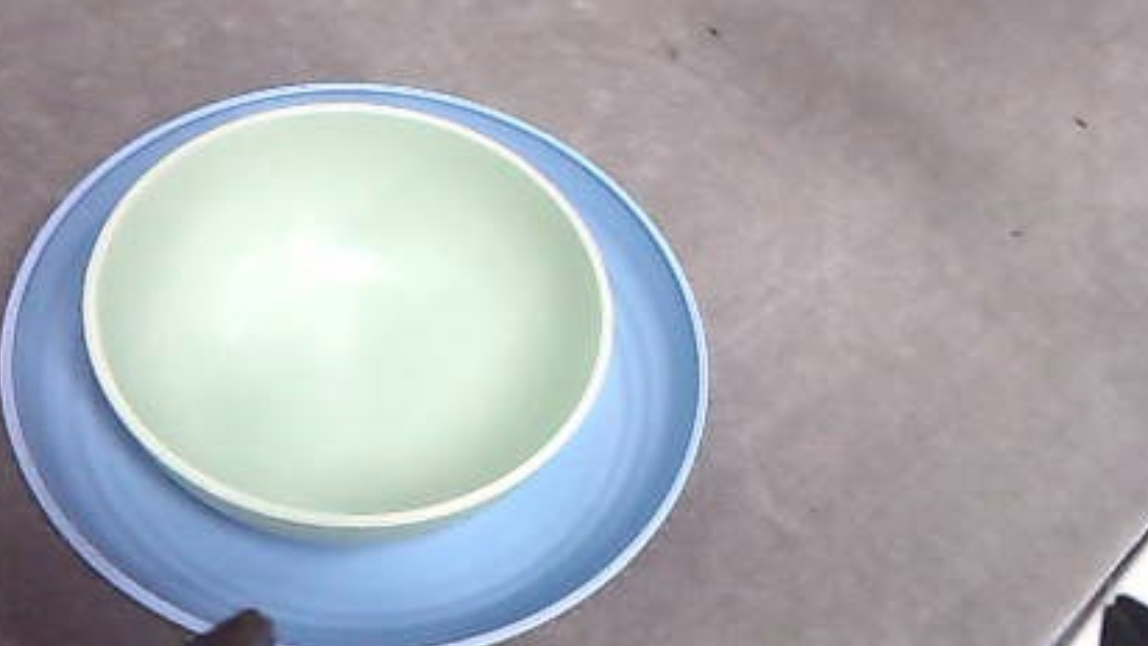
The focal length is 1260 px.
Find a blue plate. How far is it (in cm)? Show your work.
Pixel: (647, 396)
Endpoints: (1, 374), (706, 374)
Size in the image = 706 - 1 = 705 px
Real size: about 20.4 cm
Distance from the camera = focal length * real size / size in the image = 1260 * 20.4 / 705 = 36.5 cm
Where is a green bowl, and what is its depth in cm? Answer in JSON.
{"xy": [335, 304], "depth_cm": 40.1}
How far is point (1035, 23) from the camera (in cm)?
58.1
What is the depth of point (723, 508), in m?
0.404
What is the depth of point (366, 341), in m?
0.398
